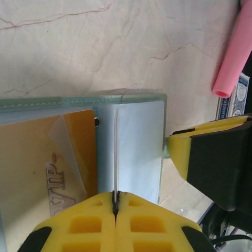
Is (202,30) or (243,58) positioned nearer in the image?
(202,30)

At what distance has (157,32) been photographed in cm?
16.5

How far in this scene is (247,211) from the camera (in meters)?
0.141

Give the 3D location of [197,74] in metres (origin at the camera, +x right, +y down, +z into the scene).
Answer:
(0.078, -0.056, 0.231)

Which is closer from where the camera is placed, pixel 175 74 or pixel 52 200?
pixel 52 200

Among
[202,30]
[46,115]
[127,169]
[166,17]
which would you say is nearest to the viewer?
[46,115]

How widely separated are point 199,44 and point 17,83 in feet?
0.646

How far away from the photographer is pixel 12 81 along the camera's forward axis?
9.0cm

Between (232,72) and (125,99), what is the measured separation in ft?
0.581

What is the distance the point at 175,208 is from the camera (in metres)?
0.243

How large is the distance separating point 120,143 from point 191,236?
0.081 meters

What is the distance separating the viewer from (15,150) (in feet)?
0.283

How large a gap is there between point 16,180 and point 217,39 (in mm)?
267

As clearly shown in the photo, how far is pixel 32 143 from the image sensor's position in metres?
0.090

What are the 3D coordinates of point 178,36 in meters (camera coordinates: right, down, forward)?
(0.047, -0.081, 0.189)

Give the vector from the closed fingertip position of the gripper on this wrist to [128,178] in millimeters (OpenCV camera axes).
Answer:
(6, 2, 54)

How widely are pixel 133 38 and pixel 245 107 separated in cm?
26.8

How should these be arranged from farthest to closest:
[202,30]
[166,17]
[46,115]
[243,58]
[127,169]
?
[243,58]
[202,30]
[166,17]
[127,169]
[46,115]

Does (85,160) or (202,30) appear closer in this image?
(85,160)

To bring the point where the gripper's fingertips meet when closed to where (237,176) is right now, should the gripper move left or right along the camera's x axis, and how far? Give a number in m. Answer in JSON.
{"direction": "right", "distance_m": 0.076}

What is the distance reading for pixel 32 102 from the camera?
0.324 ft

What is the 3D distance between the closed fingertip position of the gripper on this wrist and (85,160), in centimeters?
3.1

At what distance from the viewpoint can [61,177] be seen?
103 millimetres

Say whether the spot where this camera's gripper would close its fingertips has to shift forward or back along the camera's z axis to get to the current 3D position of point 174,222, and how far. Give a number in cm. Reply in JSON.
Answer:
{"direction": "back", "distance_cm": 2.8}

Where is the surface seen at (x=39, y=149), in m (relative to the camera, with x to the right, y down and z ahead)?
(-0.040, 0.011, 0.093)

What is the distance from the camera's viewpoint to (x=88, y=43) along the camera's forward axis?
118mm
